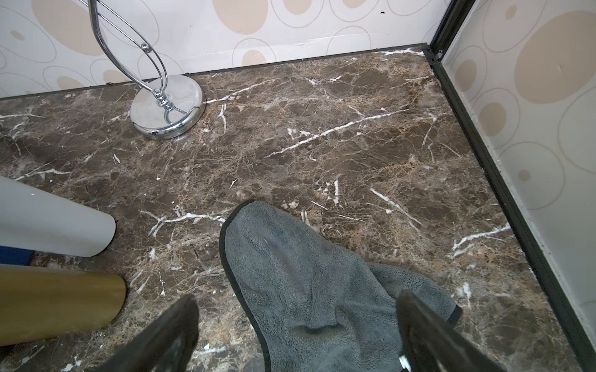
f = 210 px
1. nearer the camera? the point at (369, 285) or the grey cloth at (290, 257)
point at (369, 285)
2. Say the depth of the point at (494, 241). [m]
0.286
3. Judging from the image, how far is the grey cloth at (290, 257) from the point at (124, 119) (m)?
0.433
4. In terms of distance to the camera, which is greater: the point at (88, 91) or the point at (68, 312)?
point at (88, 91)
5. Find the distance between the point at (124, 119) and the camera. [m]
0.428
